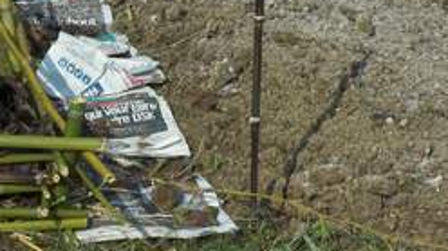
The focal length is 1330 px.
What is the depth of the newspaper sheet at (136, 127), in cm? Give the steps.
Edge pixels: (84, 131), (182, 132)
True size: about 28.9 cm
Apparent size = sqrt((182 - 84)^2 + (132 - 131)^2) = 98 px
Distance = focal length * true size / apparent size = 1330 * 28.9 / 98 = 392.2 cm
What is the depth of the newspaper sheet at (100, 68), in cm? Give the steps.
Edge pixels: (41, 58), (162, 82)
True size: about 38.1 cm
Apparent size = sqrt((162 - 41)^2 + (82 - 58)^2) = 123 px
Distance = focal length * true size / apparent size = 1330 * 38.1 / 123 = 412.0 cm
